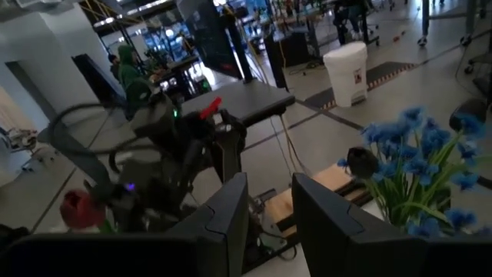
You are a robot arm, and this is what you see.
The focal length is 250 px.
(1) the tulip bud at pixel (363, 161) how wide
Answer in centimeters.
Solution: 3 centimeters
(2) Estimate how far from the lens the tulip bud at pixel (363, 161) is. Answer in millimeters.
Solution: 286 millimeters
